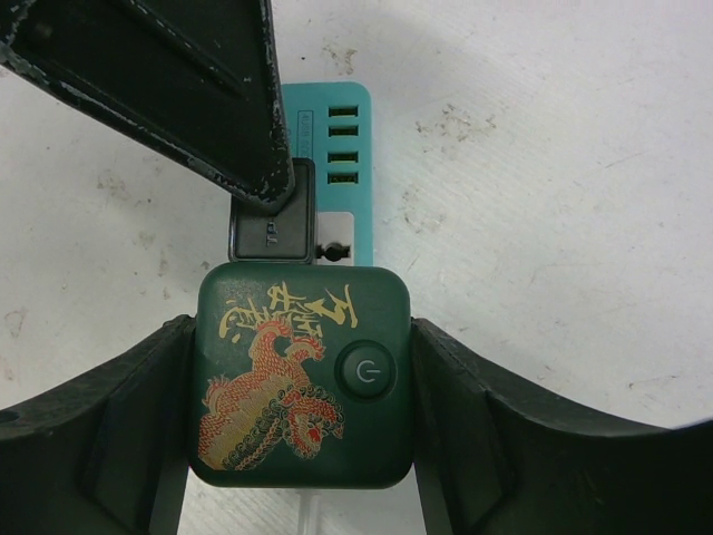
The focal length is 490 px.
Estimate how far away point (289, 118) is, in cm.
21.0
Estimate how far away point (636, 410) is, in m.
0.20
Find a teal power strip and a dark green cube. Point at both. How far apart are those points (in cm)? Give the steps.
Teal power strip: pixel (329, 110), depth: about 20.9 cm
Dark green cube: pixel (302, 396), depth: about 11.8 cm
Gap in the image plane: about 9.9 cm
Depth gap = 20.9 - 11.8 = 9.1 cm
Total distance = sqrt(gap in the image plane^2 + depth gap^2) = sqrt(9.9^2 + 9.1^2) = 13.4 cm
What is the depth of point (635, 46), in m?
0.24
